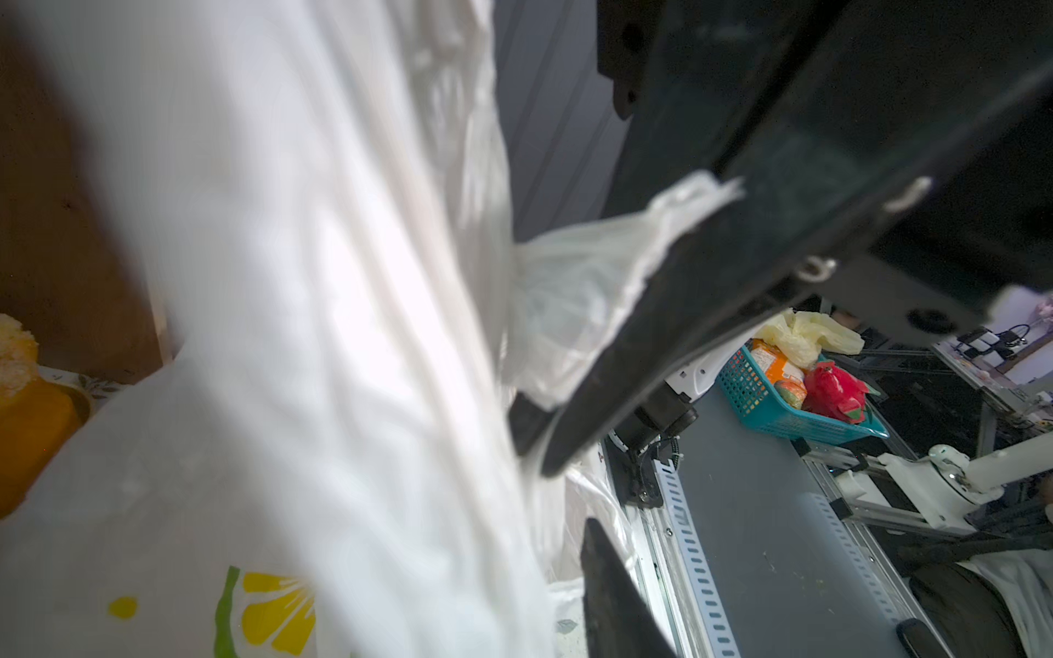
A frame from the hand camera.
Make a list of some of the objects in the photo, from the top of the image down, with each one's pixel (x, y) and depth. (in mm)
orange snack package: [787, 379]; 710 mm
red plastic package: [833, 392]; 674 mm
teal plastic basket: [756, 401]; 691 mm

